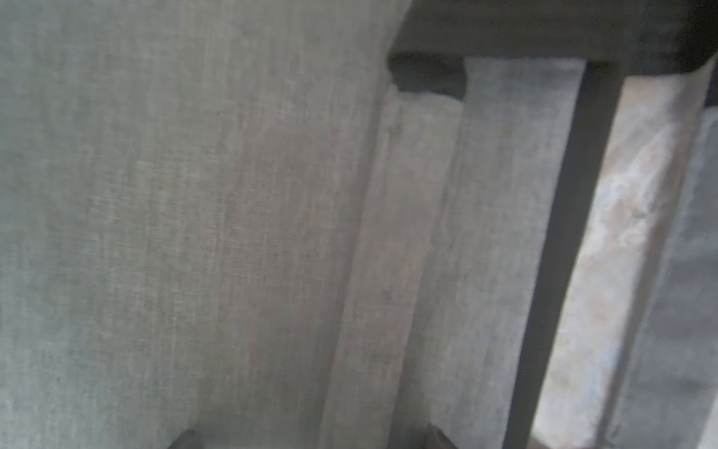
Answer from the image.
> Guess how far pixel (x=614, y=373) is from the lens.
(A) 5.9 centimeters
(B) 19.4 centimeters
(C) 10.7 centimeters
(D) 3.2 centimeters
C
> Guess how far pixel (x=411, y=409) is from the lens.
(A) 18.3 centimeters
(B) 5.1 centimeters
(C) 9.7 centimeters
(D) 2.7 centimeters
C
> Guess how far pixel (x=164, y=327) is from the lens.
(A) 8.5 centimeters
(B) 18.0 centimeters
A
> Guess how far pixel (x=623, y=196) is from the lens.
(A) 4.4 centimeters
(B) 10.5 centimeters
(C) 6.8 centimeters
B
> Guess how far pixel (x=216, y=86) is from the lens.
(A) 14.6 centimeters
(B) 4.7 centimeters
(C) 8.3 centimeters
C
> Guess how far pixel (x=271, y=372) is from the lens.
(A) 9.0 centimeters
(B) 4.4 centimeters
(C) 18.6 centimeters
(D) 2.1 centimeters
A
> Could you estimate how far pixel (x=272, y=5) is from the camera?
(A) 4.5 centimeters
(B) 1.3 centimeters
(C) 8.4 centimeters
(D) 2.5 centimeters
C
